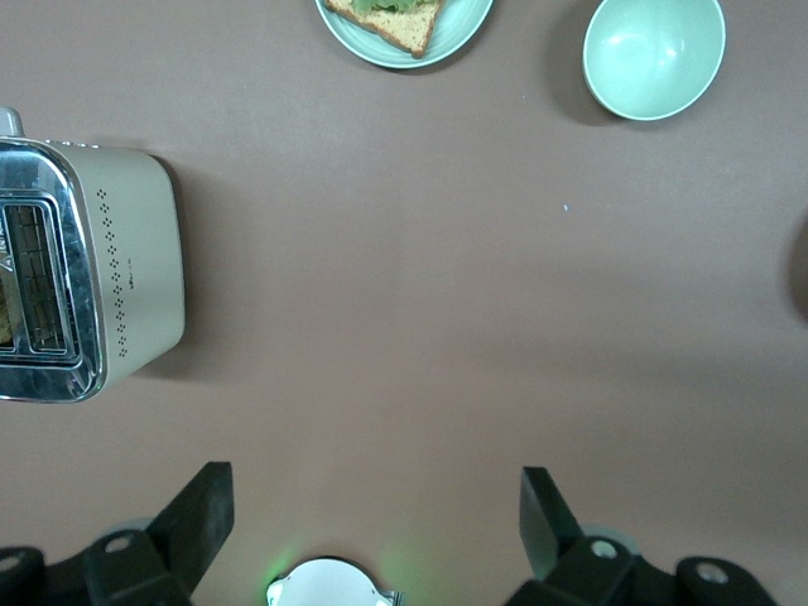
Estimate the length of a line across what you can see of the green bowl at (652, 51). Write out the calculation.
Physical size: about 13.1 cm
Opposite edges: (583, 59), (721, 59)
Size in the image = 721 - 583 = 138 px
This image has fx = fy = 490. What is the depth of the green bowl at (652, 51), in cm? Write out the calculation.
Depth = focal length * physical size / size in the image = 490 * 13.1 / 138 = 46.5 cm
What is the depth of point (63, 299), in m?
0.45
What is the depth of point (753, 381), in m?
0.61
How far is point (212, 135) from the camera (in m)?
0.58
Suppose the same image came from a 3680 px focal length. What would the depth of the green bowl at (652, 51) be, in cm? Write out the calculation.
Depth = focal length * physical size / size in the image = 3680 * 13.1 / 138 = 349.3 cm
